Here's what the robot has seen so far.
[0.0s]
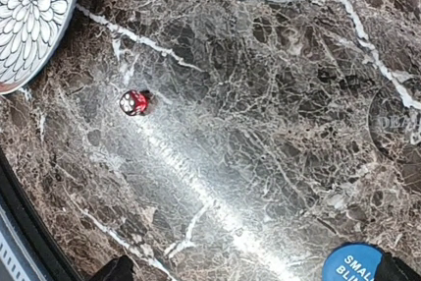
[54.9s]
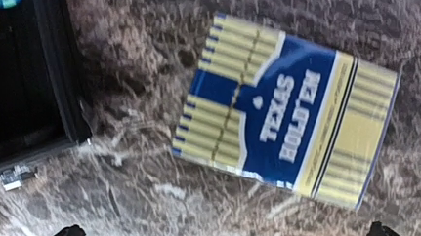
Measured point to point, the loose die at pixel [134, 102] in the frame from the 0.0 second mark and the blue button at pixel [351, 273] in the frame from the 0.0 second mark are 207 mm apart.
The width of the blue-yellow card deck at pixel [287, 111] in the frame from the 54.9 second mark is 64 mm.
